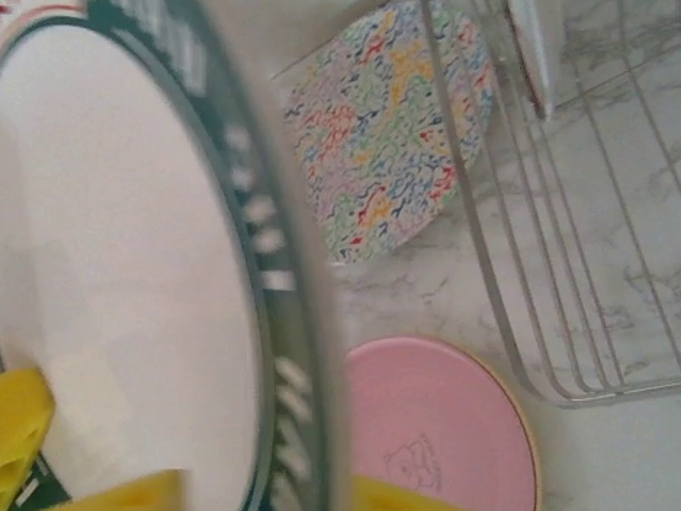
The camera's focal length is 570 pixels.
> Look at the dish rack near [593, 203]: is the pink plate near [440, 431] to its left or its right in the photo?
left
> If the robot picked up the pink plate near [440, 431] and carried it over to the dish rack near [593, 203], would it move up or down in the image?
up
